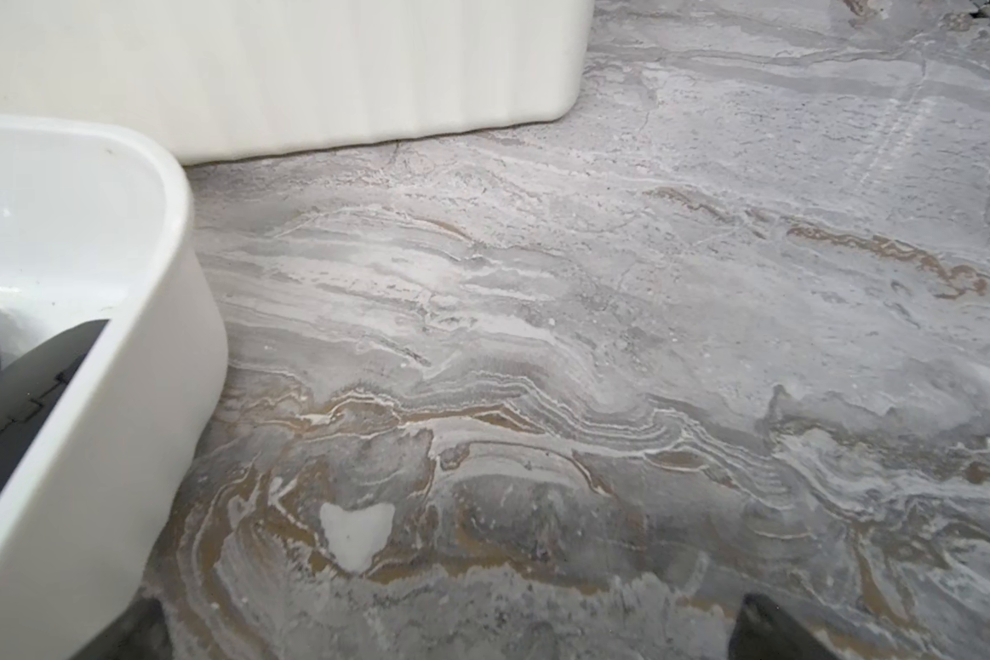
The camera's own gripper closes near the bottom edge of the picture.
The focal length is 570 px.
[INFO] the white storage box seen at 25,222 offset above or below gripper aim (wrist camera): Up: 26 mm
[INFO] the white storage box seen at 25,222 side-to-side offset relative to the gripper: Left: 145 mm
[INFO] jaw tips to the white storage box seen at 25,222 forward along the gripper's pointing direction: 118 mm
